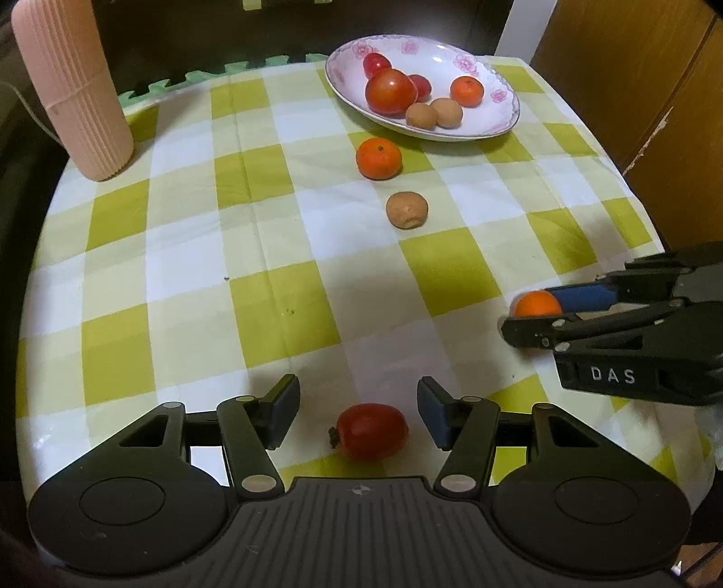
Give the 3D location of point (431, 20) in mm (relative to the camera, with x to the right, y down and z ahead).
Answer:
(85, -342, 292)

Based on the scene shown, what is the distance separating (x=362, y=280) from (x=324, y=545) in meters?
0.17

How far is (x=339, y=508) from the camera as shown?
5.4 centimetres

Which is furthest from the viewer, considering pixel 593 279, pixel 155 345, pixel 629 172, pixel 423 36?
pixel 629 172

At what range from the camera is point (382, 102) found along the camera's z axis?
24.2cm

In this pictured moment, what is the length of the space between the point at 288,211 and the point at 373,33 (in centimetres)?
27.3

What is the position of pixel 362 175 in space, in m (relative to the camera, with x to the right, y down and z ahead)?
(0.001, -0.098, 0.243)

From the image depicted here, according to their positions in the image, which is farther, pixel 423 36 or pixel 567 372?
pixel 423 36

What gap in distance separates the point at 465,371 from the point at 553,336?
5.9cm

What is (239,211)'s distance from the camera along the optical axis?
21.8 centimetres

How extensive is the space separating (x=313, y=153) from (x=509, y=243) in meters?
0.17

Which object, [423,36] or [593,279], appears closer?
[593,279]

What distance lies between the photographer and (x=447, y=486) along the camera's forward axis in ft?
0.20

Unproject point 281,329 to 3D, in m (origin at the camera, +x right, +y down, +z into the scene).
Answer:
(-0.045, 0.014, 0.190)

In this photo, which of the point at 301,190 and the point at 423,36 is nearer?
the point at 301,190

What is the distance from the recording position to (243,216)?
0.22 meters

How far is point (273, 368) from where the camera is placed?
180mm

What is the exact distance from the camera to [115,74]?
23.8 centimetres

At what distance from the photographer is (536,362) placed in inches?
7.83

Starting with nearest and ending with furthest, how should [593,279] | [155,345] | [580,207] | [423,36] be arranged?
[155,345] → [593,279] → [580,207] → [423,36]

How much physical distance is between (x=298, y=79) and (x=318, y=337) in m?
0.27

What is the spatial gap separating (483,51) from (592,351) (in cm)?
43.5

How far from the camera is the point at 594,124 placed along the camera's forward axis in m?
0.60
